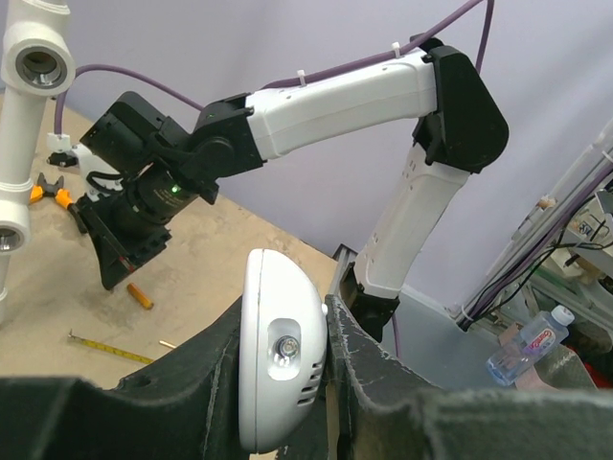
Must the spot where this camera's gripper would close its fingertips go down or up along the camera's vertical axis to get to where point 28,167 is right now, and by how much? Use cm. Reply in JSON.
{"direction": "up", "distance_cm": 7.6}

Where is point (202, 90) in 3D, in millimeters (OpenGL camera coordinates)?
(-203, 273, -810)

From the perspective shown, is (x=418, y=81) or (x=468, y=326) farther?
(x=468, y=326)

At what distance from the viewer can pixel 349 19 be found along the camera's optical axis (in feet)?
2.300

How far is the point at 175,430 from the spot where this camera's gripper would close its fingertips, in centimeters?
9.2

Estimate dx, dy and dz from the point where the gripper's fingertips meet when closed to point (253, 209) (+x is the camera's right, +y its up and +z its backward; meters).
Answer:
(-0.109, 0.070, -0.746)

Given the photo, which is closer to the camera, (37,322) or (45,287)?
(37,322)

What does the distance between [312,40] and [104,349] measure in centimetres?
58.8

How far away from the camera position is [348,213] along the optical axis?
858mm

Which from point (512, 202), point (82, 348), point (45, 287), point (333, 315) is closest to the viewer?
point (333, 315)

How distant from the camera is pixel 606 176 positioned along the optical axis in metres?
0.675

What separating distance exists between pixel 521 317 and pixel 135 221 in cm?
88.6

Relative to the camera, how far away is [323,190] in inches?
33.25

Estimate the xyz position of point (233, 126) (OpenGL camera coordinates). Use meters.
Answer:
(-0.068, 0.098, -0.389)

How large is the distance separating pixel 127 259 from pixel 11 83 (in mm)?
227

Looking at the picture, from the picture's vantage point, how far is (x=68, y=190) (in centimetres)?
64.2

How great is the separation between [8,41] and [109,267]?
286 mm

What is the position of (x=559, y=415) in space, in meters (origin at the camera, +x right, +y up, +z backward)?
(0.021, -0.016, -0.034)

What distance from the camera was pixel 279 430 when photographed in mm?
98

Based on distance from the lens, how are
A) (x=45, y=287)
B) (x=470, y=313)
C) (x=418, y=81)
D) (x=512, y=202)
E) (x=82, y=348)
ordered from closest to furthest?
(x=418, y=81)
(x=82, y=348)
(x=45, y=287)
(x=512, y=202)
(x=470, y=313)

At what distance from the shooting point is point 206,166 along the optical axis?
397 mm

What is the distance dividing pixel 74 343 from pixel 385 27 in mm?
655

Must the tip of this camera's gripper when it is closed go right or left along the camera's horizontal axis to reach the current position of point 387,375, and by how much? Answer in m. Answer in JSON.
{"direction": "right", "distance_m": 0.022}

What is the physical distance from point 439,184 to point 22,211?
394 millimetres

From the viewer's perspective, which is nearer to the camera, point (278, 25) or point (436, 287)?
point (278, 25)

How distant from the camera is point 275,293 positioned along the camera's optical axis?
0.110m

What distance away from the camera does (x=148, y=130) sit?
394 mm
